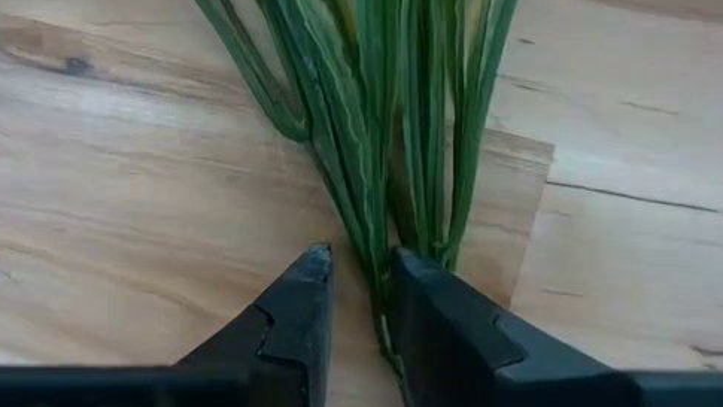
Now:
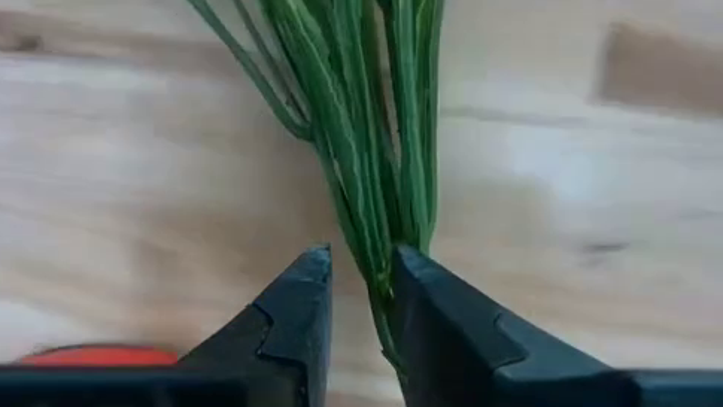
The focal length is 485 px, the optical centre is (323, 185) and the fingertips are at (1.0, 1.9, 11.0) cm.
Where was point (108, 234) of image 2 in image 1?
[125, 287]
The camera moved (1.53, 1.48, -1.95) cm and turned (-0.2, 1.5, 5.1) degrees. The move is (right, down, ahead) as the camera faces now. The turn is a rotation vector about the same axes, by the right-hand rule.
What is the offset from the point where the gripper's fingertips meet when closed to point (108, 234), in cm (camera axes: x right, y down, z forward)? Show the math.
Same point in image 1: (125, 287)
Lens distortion: small
Without the rotation = (125, 287) rotated by (0.2, -1.5, -5.1) degrees = (120, 304)
Shift in y = 304 - 234 = 70 px
Pixels from centre = 304 - 185 = 119 px
Depth = (focal length * move down - pixels from centre * move ahead) / shift = (485 * 1.48 - 119 * (-1.95)) / 70 = (717.8 - (-232.05)) / 70 = 949.85 / 70 = 13.6 cm
Right of the camera = (x - centre x) * depth / focal length = (108 - 323) * 13.6 / 485 = -6.0 cm
Down from the camera = (y - centre y) * depth / focal length = (234 - 185) * 13.6 / 485 = 1.4 cm
From the fingertips = (right, down, depth) - fingertips = (-6.0, 1.4, 13.6) - (1.0, 1.9, 11.0) = (-7.0, -0.5, 2.6) cm
Between the fingers? no
